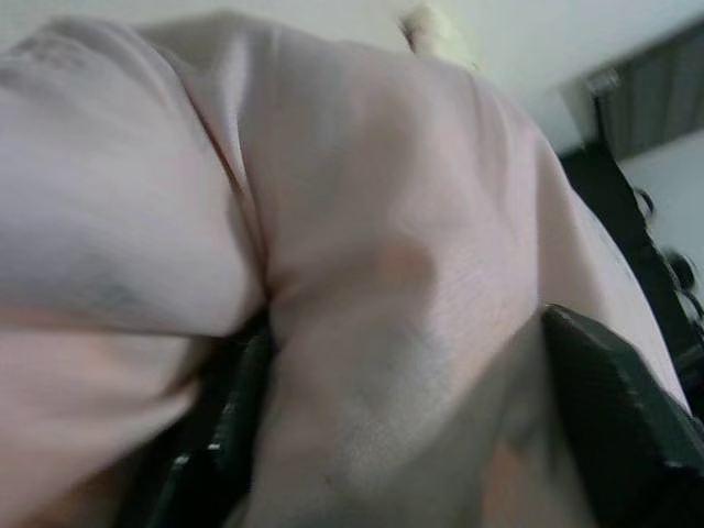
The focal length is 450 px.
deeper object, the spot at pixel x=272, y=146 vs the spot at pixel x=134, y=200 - the spot at pixel x=272, y=146
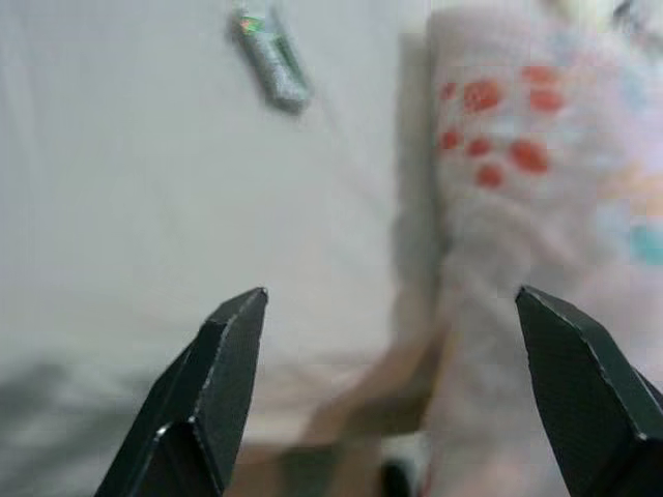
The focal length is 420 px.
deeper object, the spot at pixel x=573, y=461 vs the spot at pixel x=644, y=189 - the spot at pixel x=644, y=189
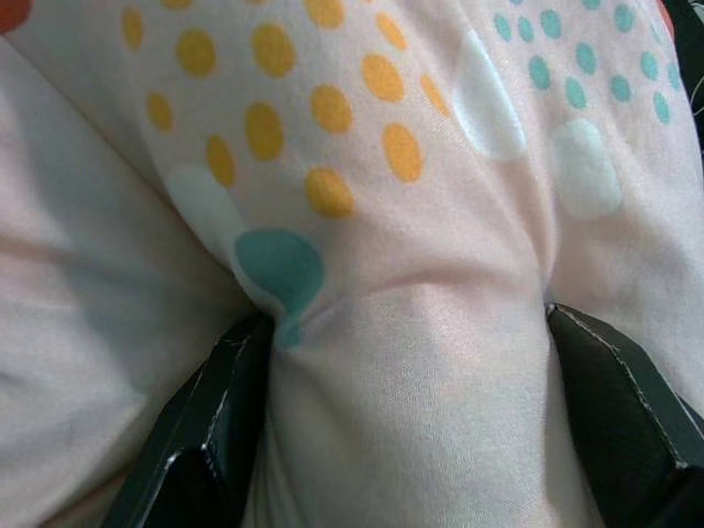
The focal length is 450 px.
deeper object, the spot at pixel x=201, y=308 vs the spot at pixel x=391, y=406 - the spot at pixel x=201, y=308
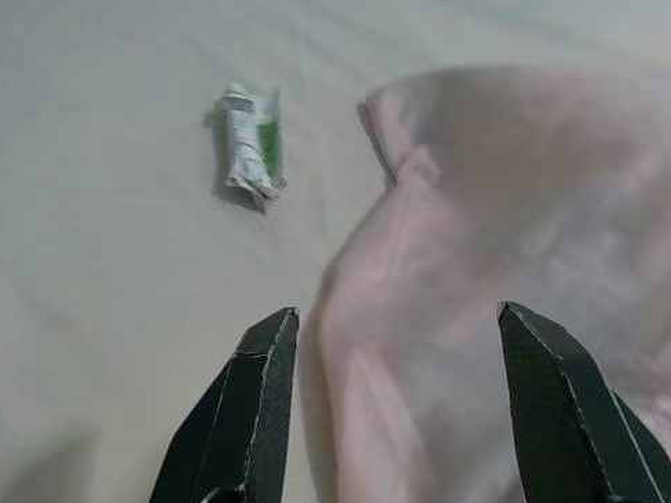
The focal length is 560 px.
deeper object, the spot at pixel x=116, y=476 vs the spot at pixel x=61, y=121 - the spot at pixel x=61, y=121
